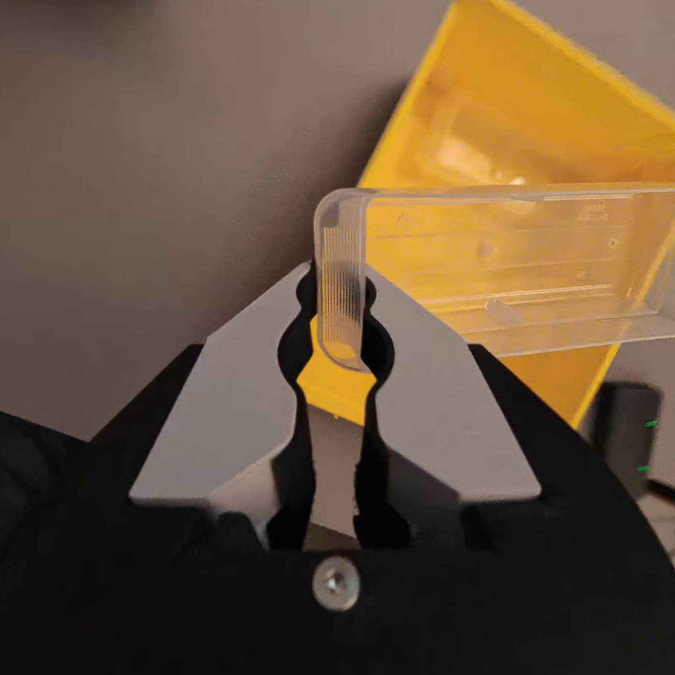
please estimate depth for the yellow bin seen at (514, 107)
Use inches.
12.0 inches

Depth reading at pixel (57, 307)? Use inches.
12.8 inches

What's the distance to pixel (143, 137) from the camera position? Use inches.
12.0 inches

